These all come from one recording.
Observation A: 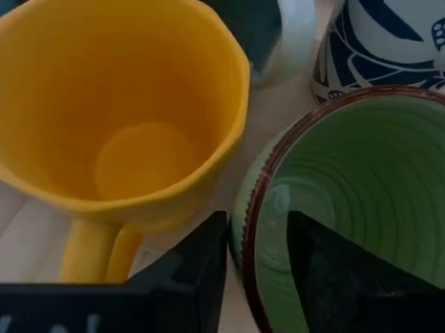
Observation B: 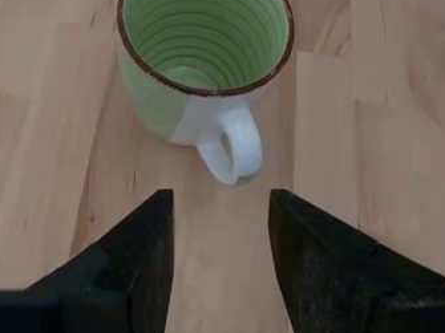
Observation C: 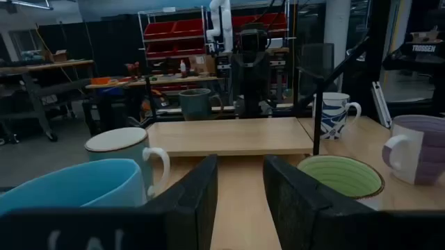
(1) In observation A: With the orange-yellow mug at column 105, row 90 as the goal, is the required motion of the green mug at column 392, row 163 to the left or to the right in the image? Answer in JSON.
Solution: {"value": "left"}
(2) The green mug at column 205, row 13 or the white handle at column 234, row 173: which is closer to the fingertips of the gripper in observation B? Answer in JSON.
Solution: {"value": "white handle"}
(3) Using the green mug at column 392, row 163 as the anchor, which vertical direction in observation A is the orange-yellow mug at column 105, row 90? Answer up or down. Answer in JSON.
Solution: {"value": "up"}
